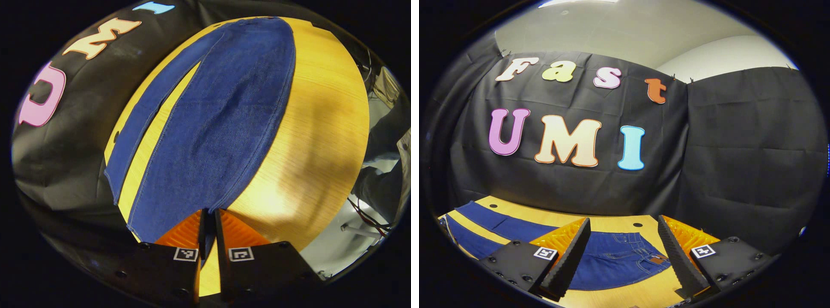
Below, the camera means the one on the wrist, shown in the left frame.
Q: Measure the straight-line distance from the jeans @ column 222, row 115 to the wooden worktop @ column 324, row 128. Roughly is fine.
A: My estimate is 12 cm.
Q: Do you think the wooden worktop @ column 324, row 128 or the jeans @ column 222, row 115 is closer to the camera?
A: The wooden worktop, I think.
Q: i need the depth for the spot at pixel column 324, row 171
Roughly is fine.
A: That's 8 cm.
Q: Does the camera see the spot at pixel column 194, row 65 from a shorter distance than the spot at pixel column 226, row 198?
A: no
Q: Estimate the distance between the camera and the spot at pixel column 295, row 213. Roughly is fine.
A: It's roughly 9 cm from the lens.
